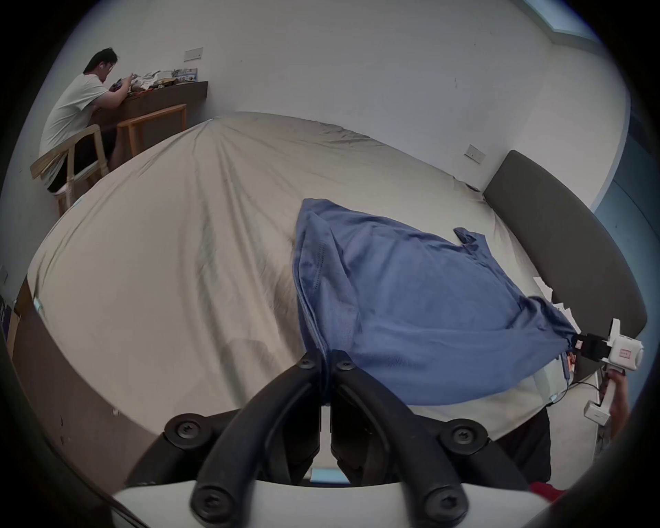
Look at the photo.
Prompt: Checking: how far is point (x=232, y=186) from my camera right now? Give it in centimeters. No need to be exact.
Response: 38 cm

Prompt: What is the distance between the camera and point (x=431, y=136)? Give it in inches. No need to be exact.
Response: 41 in

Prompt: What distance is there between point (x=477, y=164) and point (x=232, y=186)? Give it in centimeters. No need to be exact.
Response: 164 cm

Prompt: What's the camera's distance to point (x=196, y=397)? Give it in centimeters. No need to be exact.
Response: 14 cm

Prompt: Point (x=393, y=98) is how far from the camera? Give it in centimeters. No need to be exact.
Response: 89 cm

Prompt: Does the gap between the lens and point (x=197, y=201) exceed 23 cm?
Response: Yep

